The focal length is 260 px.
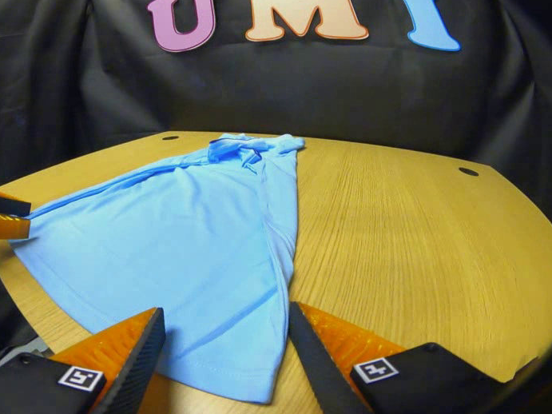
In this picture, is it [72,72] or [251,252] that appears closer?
[251,252]

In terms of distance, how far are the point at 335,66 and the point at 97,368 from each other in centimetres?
79.1

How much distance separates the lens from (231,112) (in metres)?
0.76

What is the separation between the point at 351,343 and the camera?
0.10 metres

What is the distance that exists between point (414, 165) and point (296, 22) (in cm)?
54.5

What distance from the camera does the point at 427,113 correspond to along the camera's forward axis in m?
0.60

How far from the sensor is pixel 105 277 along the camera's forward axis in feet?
0.56

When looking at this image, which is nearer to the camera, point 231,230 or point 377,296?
point 377,296

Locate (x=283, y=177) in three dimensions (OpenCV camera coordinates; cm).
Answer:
(1.2, -5.0, 38.0)

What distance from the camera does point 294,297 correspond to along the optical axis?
174 mm

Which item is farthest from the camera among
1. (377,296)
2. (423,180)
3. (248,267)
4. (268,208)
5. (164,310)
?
(423,180)

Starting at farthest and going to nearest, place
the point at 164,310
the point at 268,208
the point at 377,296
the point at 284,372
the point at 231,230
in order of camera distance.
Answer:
the point at 268,208
the point at 231,230
the point at 377,296
the point at 164,310
the point at 284,372

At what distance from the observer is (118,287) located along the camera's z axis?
0.16 m

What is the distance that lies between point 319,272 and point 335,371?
122 millimetres

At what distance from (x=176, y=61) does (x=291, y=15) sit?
41.9 centimetres

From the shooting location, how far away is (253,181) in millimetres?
374

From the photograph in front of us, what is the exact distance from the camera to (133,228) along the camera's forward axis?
0.24m

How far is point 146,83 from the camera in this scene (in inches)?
29.36

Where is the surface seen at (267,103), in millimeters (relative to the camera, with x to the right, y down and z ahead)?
(-15, -353, 722)

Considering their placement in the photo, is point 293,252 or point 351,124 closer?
point 293,252

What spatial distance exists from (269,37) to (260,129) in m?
0.34

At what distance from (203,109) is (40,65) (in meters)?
0.69

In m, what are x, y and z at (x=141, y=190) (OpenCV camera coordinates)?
(-0.191, -0.027, 0.333)
